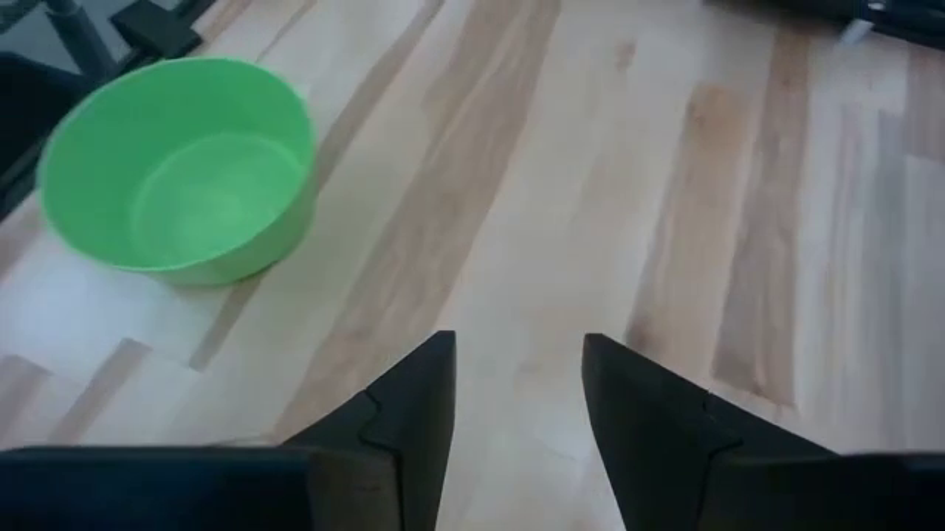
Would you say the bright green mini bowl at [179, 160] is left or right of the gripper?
Easy: left.

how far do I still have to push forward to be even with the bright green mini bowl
Looks like 0.169 m.

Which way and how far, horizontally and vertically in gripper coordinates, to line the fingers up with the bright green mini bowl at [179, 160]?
Go 0.177 m left and 0.021 m up.

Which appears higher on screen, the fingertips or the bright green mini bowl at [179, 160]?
The bright green mini bowl at [179, 160] is higher in the shot.

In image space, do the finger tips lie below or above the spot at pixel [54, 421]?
In the frame, the finger tips are above the spot at pixel [54, 421].

